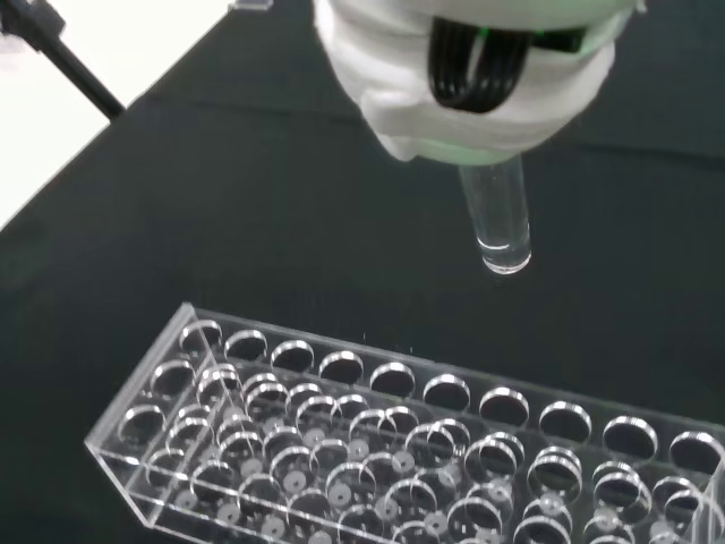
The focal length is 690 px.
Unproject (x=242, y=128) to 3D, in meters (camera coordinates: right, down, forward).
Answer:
(-0.100, -0.117, 0.562)

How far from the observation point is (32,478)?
0.36 metres

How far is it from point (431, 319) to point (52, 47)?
1.425ft

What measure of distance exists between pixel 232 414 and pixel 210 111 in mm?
353

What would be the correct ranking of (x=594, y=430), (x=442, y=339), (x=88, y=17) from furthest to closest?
1. (x=88, y=17)
2. (x=442, y=339)
3. (x=594, y=430)

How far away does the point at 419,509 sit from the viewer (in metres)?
0.28

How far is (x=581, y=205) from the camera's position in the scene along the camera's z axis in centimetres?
45.6

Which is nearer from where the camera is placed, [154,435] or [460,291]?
[154,435]

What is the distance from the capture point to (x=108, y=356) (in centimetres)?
40.8

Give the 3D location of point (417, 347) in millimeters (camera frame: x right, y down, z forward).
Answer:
(29, 42, 388)

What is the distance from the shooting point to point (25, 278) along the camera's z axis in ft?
1.52

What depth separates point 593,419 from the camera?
27.0cm

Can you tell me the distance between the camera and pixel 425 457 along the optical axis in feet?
0.93

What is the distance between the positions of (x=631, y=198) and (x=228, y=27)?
1.429ft

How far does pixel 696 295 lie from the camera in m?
0.40

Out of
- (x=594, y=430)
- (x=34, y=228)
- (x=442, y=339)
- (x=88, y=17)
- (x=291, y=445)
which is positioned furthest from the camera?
(x=88, y=17)

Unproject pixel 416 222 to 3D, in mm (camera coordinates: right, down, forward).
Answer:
(34, -34, 461)

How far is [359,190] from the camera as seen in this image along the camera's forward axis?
490mm

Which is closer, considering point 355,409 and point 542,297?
point 355,409

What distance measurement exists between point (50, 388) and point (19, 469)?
51mm

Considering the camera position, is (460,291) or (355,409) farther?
(460,291)

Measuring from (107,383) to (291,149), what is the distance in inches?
9.09

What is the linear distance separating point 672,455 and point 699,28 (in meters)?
0.47
